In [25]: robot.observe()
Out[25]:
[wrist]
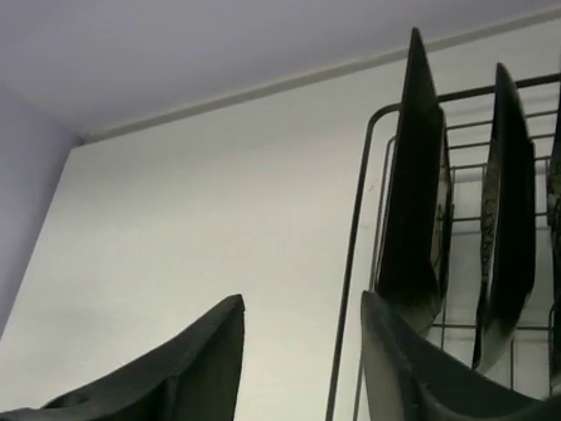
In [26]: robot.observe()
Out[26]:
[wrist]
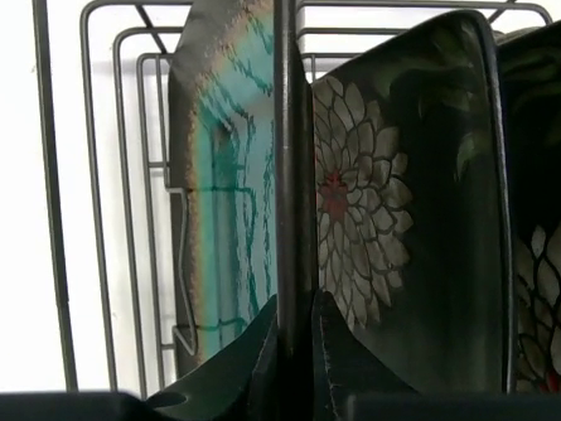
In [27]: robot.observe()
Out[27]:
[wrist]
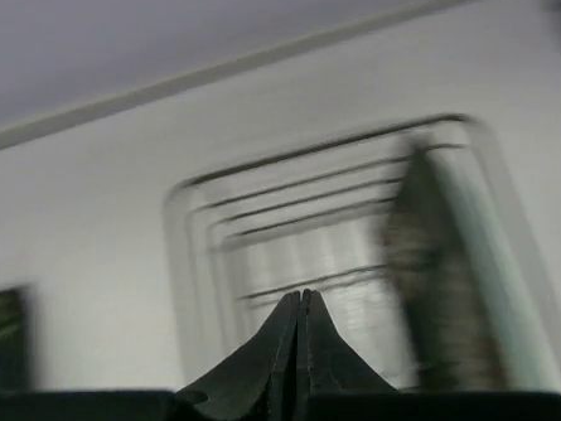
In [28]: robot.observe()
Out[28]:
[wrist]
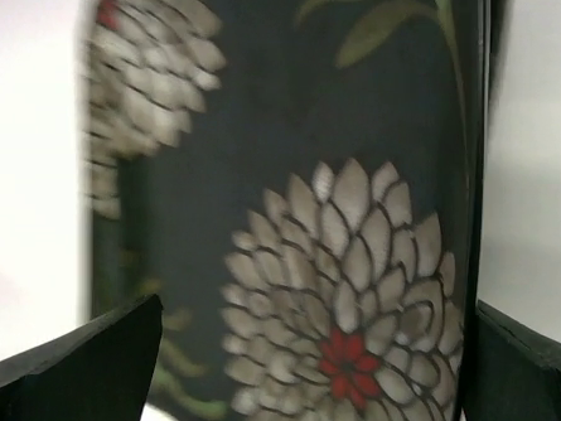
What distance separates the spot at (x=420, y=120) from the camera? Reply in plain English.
0.139 metres from the camera.
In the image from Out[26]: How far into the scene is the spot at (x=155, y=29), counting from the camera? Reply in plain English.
That's 0.293 metres.
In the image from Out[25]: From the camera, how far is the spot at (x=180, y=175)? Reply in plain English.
I'd estimate 0.772 metres.
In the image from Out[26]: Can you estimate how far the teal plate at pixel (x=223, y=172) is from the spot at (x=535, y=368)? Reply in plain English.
Around 0.164 metres.
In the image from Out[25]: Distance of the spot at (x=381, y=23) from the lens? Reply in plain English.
About 0.651 metres from the camera.
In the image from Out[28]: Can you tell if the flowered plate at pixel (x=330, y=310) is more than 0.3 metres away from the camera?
no
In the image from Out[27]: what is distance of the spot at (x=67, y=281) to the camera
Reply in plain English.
Roughly 0.516 metres.
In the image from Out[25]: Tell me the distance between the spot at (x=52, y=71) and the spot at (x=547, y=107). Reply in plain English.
Around 0.760 metres, point to point.
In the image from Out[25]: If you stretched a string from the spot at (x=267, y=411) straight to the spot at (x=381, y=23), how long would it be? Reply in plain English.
My estimate is 0.495 metres.
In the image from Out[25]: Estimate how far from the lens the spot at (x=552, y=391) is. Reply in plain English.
That's 0.379 metres.
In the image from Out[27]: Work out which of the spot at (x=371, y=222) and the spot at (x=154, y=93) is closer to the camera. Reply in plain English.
The spot at (x=371, y=222), I think.
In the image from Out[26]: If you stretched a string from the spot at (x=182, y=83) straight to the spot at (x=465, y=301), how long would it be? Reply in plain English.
0.188 metres
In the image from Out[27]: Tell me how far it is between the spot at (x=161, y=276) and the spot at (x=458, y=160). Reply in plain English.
Around 0.311 metres, point to point.
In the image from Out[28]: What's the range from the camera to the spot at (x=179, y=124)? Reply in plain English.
That's 0.215 metres.
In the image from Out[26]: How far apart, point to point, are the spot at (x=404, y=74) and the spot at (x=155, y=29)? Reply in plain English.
It's about 0.180 metres.
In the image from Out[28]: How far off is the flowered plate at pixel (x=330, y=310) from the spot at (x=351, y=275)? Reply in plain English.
Somewhere around 0.015 metres.
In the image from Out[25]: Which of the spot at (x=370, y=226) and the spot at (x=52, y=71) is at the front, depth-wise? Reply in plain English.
The spot at (x=370, y=226), I think.
